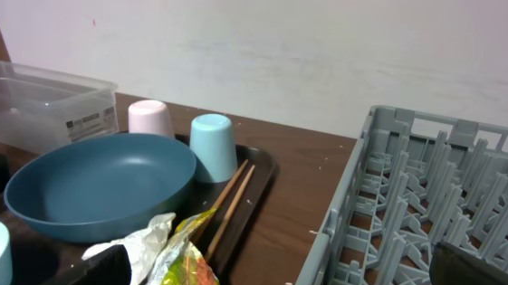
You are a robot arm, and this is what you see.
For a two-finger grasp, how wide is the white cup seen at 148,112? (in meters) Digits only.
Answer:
0.059
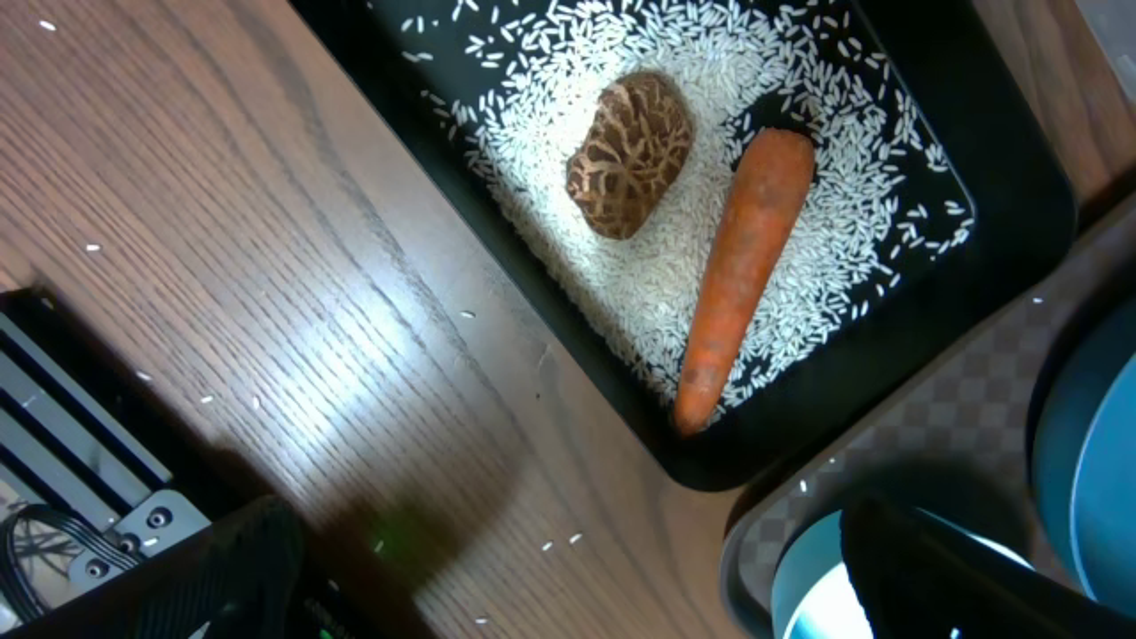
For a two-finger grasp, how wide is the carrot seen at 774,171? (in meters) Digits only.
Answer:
0.024
